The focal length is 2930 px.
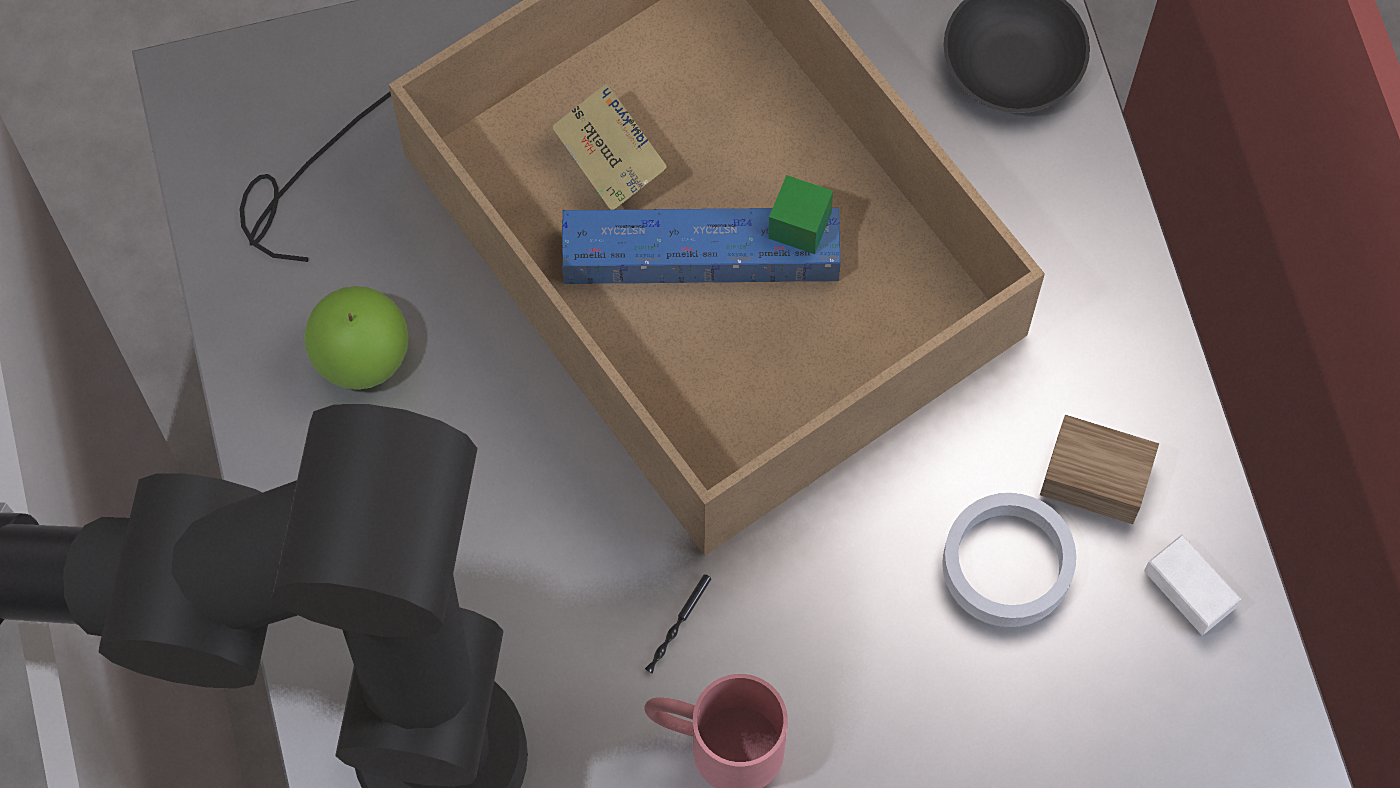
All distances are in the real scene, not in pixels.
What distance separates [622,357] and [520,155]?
186 millimetres

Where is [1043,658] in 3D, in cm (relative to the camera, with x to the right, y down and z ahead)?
(24.9, 19.2, 212.6)

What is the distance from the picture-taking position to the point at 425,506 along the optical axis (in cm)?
155.2

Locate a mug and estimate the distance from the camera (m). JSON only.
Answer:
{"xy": [731, 730], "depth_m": 2.103}

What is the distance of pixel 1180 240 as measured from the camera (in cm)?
283.3

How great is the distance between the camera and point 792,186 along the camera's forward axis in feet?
7.135

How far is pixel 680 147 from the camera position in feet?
7.434

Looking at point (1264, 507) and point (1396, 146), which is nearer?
point (1396, 146)

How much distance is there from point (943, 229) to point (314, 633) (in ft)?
1.835

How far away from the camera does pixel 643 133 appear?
227.0cm

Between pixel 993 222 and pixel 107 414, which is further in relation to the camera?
pixel 107 414

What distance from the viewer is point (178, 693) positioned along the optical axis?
2642 millimetres

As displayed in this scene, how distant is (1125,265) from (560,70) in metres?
0.464

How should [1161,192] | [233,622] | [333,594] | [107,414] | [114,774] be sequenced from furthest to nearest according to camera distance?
[1161,192], [107,414], [114,774], [233,622], [333,594]

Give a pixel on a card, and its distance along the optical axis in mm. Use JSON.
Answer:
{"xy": [609, 147], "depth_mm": 2218}

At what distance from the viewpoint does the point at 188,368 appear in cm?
320.3

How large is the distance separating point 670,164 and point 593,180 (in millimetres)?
74

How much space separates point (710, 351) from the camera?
2206 millimetres

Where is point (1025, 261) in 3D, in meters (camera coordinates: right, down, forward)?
(0.234, -0.095, 2.105)
